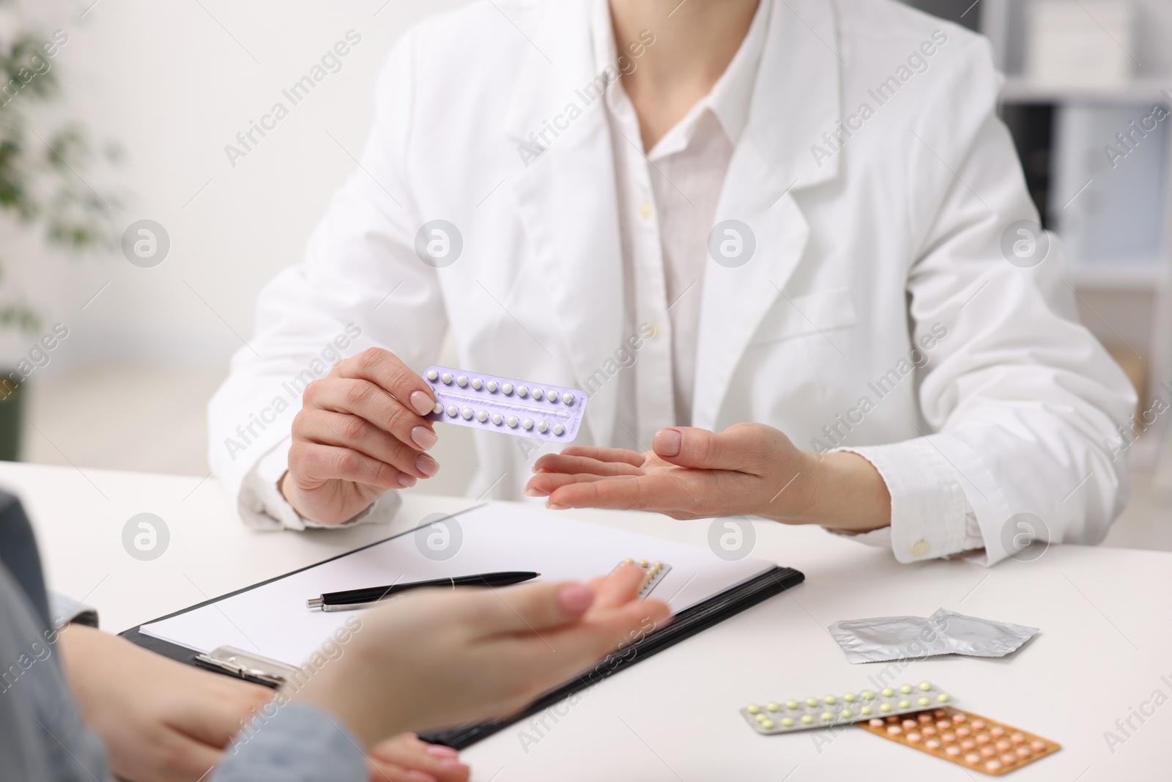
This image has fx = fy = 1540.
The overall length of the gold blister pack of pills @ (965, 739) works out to four inches.
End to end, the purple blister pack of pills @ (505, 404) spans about three inches.
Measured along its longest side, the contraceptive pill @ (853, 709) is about four inches.
